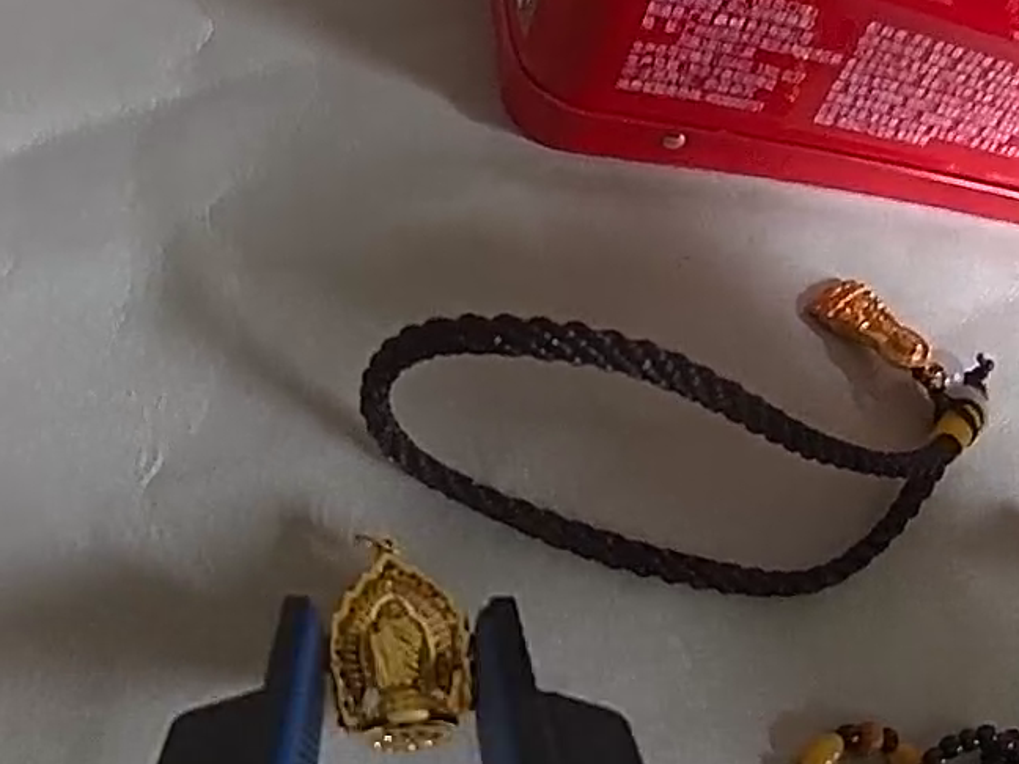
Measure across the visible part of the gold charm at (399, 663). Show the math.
True size ≈ 2.8 cm
Edges: (395, 546), (403, 752)
Apparent size = √((403 − 395)² + (752 − 546)²) = 206 px
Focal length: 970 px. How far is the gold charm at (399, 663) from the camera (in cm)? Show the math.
Depth = focal length × true size ÷ apparent size = 970 × 2.8 ÷ 206 = 13.2 cm
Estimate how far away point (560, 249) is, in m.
0.177
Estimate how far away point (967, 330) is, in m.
0.183
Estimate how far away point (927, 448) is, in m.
0.153
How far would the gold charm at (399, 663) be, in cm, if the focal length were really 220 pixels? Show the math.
Depth = focal length × true size ÷ apparent size = 220 × 2.8 ÷ 206 = 3.0 cm
